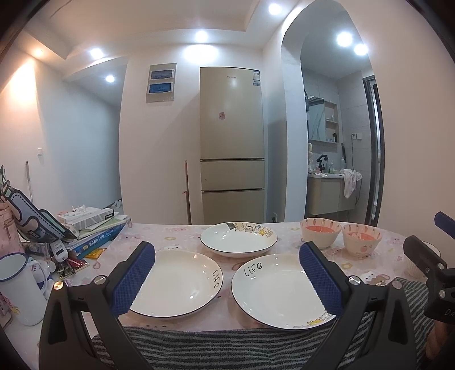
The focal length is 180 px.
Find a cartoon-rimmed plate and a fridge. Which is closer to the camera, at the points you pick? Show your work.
Cartoon-rimmed plate: pixel (229, 239), depth ~ 50.0 cm
Fridge: pixel (233, 171), depth ~ 136.7 cm
Depths: 50.0 < 136.7
Closer: cartoon-rimmed plate
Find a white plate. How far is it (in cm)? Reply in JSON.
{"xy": [272, 288], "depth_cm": 26.6}
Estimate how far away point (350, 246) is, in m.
0.33
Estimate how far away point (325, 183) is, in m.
1.59
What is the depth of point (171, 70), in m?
1.57
